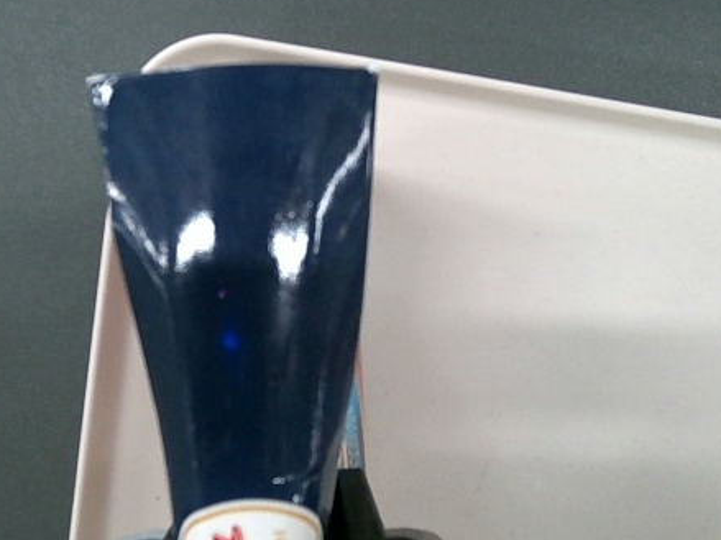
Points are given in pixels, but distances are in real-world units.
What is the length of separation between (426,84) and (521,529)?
171 millimetres

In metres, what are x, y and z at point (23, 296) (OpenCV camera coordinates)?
(-0.123, 0.010, 0.224)

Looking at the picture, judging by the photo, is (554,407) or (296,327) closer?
(296,327)

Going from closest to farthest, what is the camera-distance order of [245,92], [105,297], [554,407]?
[245,92] → [105,297] → [554,407]

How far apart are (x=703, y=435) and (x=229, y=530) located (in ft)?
0.712

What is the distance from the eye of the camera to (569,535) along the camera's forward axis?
0.816 feet

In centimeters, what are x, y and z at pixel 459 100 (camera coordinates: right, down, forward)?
(3.4, -5.9, 22.7)

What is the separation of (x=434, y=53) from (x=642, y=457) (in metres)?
0.170

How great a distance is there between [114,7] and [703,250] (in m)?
0.228

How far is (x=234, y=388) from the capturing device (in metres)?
0.093

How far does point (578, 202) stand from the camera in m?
0.235

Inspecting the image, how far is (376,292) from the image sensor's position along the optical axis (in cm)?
23.3

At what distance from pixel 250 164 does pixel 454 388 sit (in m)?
0.167

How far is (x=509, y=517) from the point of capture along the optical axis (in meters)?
0.246

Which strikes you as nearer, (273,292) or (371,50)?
(273,292)

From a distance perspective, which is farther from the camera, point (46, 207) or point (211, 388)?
point (46, 207)

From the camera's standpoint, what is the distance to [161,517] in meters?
0.236

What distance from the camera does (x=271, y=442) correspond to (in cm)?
9.4

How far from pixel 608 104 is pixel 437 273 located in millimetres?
83

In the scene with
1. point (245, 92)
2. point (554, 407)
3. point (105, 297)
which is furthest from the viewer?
point (554, 407)

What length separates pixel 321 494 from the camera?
98 millimetres

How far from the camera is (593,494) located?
9.74 inches

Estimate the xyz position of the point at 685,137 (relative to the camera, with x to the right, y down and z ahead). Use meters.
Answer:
(0.116, -0.048, 0.235)
